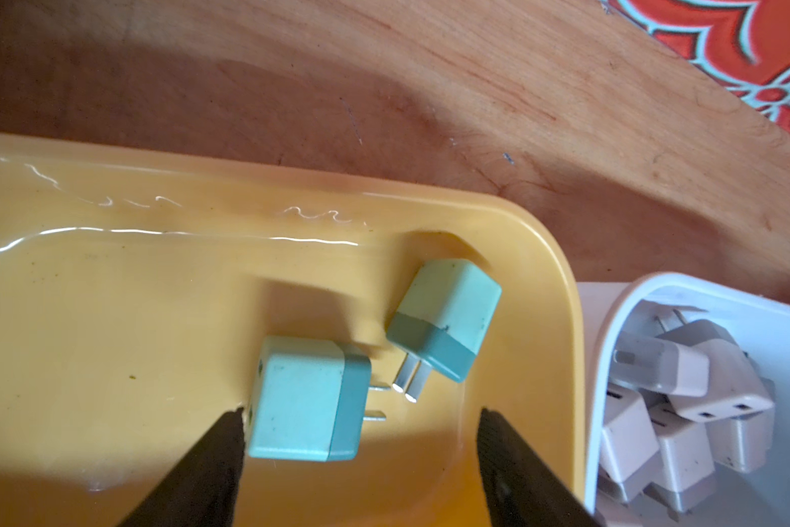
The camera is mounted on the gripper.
Q: For a person standing where the camera is and facing the same way, which hand, right or left, is nearer to the yellow tray at pixel (84, 277)?
A: left
Q: Which side of the image, left or right, is nearer to the yellow tray at pixel (84, 277)?
A: left
